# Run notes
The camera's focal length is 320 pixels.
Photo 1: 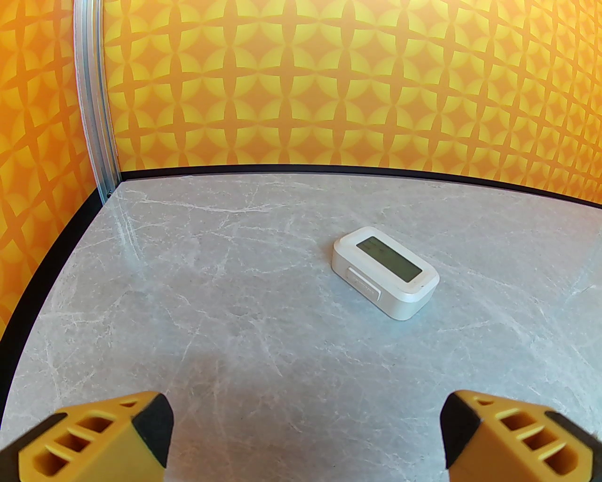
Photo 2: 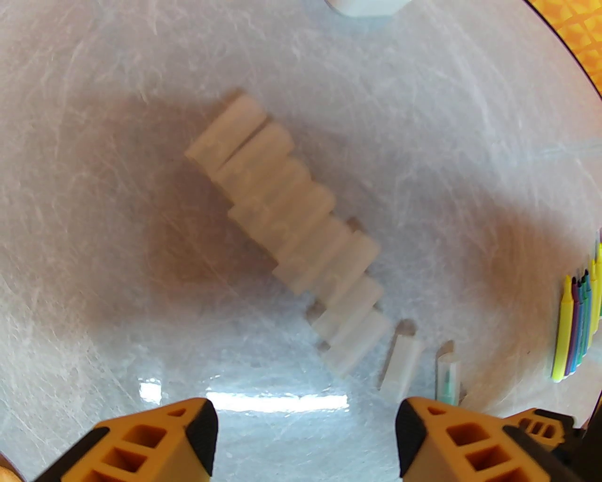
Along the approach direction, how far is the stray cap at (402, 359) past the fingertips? Roughly 5.2 centimetres.
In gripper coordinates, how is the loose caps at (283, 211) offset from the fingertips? 0.1 centimetres right, 3.8 centimetres up and 6.5 centimetres forward.
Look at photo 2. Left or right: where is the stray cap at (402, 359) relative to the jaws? Right.
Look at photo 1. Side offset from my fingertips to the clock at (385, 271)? 8.0 centimetres right.
